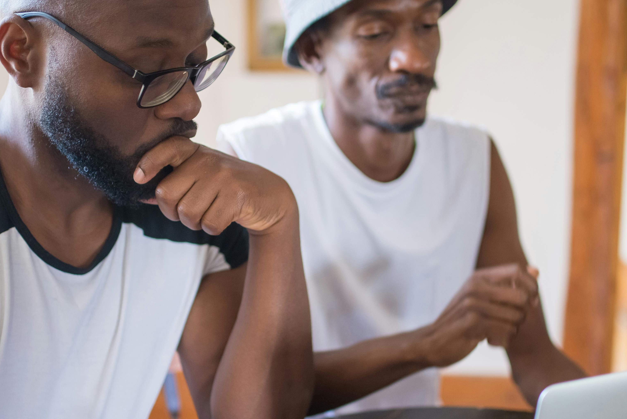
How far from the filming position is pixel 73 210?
3.87 ft

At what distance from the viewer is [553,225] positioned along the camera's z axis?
324 cm

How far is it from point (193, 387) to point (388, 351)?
1.05 feet

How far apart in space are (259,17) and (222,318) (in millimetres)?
1935

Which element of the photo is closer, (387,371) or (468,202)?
(387,371)

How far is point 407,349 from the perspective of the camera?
1409 mm

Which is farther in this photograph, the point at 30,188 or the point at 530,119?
the point at 530,119

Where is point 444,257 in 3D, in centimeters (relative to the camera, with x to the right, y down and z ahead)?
(25, 9, 173)

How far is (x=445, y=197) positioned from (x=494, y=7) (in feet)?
5.19

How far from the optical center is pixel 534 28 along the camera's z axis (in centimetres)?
314

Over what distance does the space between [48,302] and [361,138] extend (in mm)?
767

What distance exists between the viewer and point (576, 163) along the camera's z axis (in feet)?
10.2

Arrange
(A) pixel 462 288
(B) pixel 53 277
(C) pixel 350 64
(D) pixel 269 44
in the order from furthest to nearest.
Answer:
(D) pixel 269 44
(C) pixel 350 64
(A) pixel 462 288
(B) pixel 53 277

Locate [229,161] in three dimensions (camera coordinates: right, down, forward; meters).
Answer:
(-0.11, -0.06, 1.18)

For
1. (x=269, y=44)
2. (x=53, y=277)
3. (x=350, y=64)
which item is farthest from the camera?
(x=269, y=44)

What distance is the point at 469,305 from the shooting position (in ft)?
4.37

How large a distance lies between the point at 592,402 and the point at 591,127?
8.28ft

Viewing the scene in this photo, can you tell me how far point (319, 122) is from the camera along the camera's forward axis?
1.74 meters

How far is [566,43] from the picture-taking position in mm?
3128

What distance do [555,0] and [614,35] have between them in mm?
242

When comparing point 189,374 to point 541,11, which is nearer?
point 189,374

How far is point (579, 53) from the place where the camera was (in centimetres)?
307

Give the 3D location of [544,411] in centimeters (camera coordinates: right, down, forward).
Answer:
(18, 15, 68)
